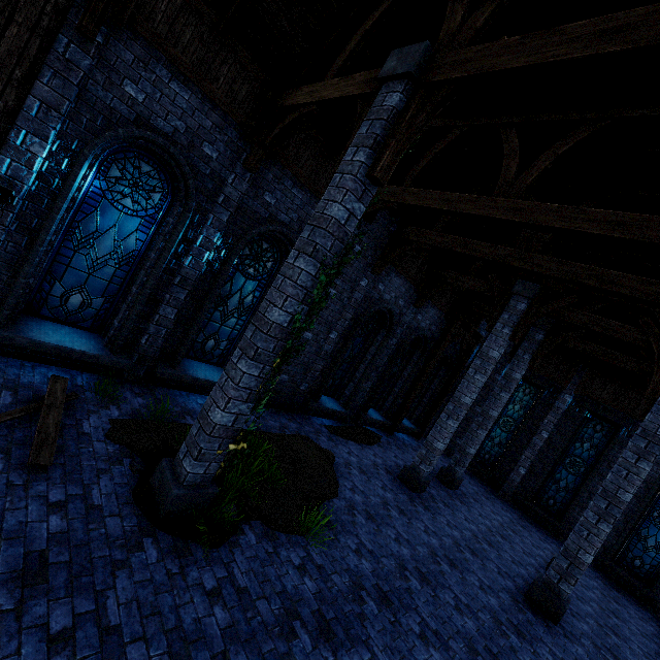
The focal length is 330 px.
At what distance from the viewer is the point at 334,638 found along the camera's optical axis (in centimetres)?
420

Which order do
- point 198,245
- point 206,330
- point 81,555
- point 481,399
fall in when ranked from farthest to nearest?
point 481,399
point 206,330
point 198,245
point 81,555

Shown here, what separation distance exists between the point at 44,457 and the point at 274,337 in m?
3.39

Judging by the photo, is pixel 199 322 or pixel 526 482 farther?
pixel 526 482

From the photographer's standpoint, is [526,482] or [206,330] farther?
[526,482]

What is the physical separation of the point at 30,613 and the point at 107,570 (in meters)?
0.69

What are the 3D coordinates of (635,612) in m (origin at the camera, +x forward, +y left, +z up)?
(10.77, -9.98, -9.21)

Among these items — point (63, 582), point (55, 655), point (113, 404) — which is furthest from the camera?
point (113, 404)

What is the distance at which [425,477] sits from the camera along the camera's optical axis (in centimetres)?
1031

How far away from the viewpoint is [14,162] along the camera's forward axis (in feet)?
16.3

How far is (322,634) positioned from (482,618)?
391 centimetres

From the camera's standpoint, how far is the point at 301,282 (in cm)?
439

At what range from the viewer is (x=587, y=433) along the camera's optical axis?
14438 mm

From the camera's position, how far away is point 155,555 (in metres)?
3.96

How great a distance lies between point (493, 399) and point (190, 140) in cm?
1236

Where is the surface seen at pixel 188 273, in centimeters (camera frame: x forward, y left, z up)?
(714, 307, 122)

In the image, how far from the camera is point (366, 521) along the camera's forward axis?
718cm

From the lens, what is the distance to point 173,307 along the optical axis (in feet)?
23.7

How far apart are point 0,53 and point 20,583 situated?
6599 mm

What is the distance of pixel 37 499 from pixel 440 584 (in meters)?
6.88

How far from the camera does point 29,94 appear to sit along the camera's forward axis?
4.81 m

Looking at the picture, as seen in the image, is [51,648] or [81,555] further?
[81,555]

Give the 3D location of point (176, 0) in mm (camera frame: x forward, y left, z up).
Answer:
(5375, 2494, 5367)
